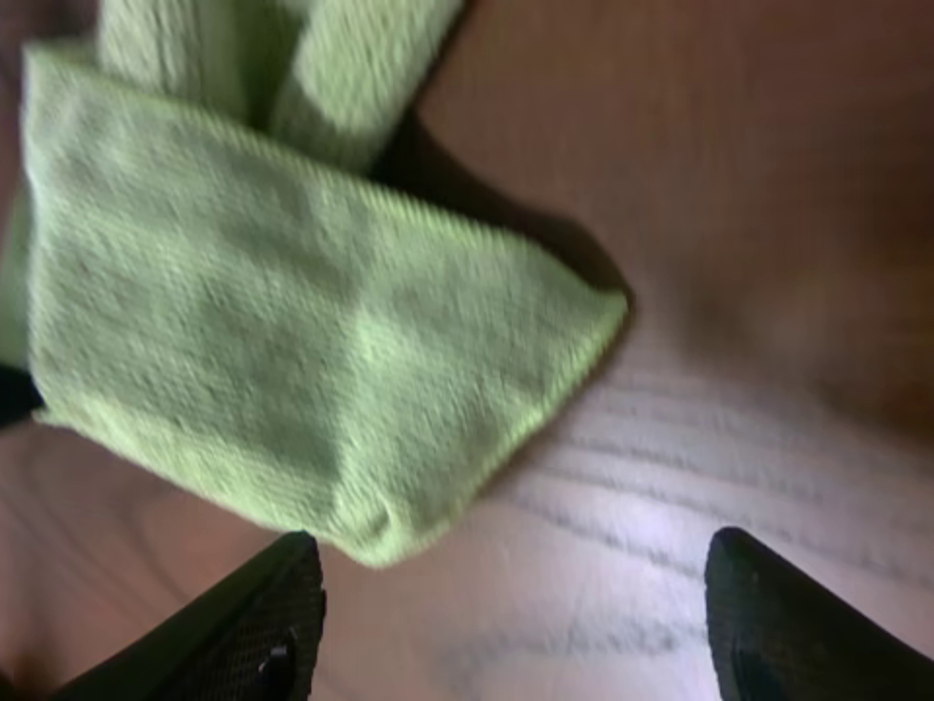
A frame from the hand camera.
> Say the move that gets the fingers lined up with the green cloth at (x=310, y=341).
Left 46 millimeters, up 11 millimeters
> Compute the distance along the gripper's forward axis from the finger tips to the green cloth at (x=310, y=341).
63 millimeters
